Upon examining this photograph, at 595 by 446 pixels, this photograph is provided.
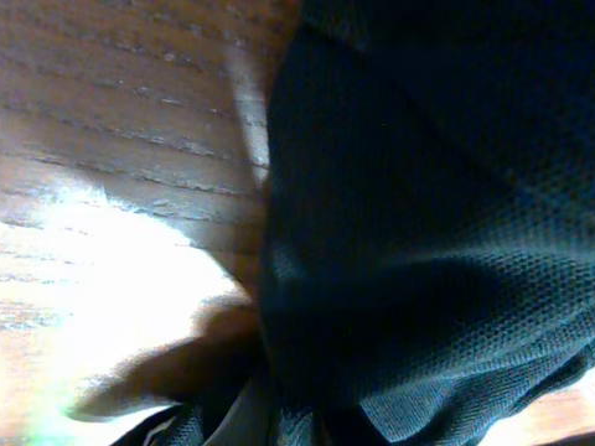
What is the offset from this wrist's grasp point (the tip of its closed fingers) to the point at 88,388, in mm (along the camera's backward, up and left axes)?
(-9, -10, 53)

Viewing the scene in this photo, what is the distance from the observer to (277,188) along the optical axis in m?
0.073

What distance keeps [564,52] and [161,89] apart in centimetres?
5.8

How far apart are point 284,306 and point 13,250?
5.1 centimetres

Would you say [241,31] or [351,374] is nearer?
[241,31]

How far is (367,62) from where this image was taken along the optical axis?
0.061 meters

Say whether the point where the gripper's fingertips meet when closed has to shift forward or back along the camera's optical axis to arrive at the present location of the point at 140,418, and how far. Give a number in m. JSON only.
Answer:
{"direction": "forward", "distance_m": 0.029}

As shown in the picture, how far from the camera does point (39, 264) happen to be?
0.071m

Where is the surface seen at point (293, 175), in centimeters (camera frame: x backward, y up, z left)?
(-7.0, 0.8, 0.1)

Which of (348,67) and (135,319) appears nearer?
(348,67)

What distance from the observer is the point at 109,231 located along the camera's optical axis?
70 millimetres

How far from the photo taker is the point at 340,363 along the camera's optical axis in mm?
82

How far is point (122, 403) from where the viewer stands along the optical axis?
0.115 metres

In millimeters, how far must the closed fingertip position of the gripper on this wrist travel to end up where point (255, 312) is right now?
15

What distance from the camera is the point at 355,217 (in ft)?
0.239

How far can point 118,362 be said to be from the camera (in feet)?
0.327

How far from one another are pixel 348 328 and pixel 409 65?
0.168ft

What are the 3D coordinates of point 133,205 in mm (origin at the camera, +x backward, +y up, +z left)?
(-67, 3, 27)

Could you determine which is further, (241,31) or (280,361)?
(280,361)

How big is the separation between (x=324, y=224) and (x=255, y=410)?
3.4 cm

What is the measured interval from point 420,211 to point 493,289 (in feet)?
0.072

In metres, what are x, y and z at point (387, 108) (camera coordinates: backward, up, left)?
(-0.065, 0.019, -0.015)

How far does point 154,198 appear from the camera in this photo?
67 mm

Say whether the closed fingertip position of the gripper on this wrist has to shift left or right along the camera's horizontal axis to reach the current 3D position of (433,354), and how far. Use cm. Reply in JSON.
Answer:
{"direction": "right", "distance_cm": 2.8}
